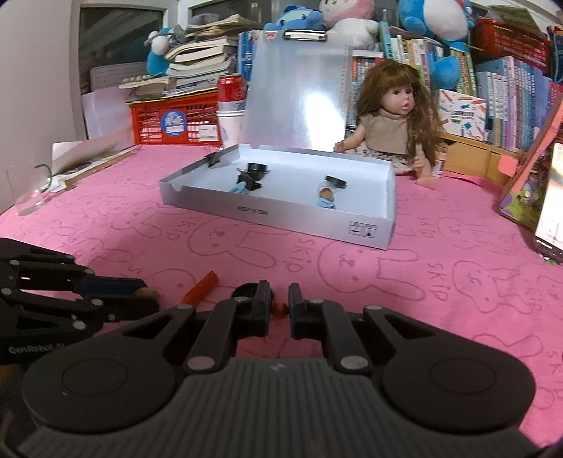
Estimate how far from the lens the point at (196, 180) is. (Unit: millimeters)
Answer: about 409 mm
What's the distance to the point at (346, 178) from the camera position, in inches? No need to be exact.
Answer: about 17 in
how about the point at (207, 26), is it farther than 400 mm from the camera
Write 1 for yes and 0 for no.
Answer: 1
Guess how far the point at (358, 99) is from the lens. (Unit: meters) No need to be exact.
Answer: about 0.48 m
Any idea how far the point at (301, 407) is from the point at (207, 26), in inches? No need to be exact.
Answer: about 29 in
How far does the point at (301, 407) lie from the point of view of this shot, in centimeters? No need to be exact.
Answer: about 4 cm
